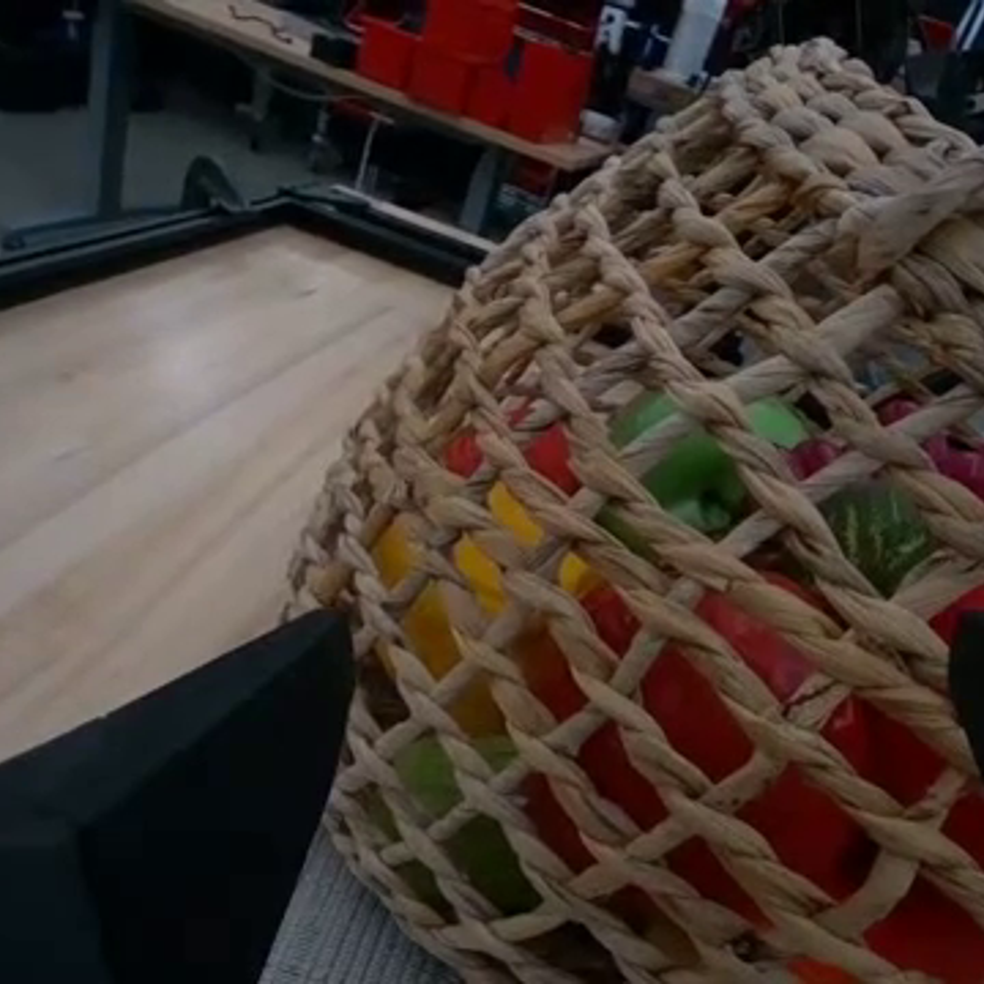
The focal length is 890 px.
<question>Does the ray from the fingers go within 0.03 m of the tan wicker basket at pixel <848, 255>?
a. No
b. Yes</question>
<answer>a</answer>
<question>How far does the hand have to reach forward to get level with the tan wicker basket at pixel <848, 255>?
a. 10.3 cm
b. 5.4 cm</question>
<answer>b</answer>
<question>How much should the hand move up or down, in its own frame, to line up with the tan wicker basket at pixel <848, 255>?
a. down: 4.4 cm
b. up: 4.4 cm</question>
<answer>b</answer>
